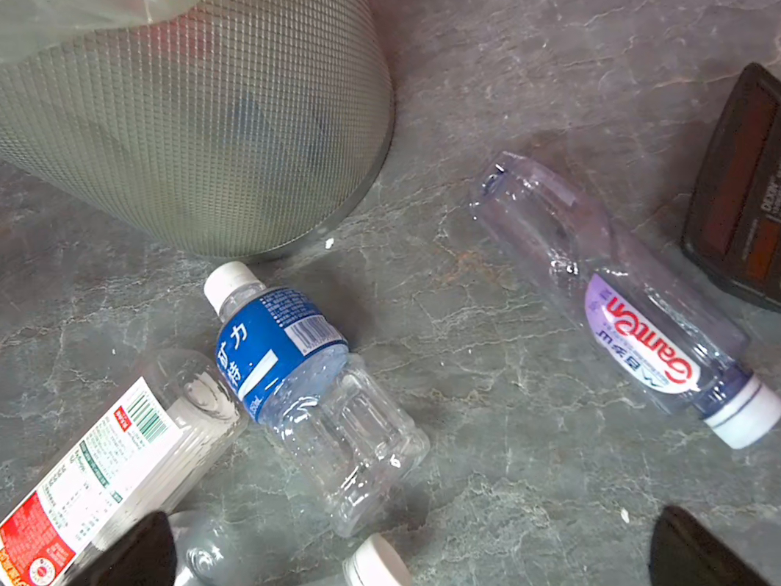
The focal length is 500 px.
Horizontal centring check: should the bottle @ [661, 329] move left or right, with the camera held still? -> left
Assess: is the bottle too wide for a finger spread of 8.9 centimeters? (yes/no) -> No
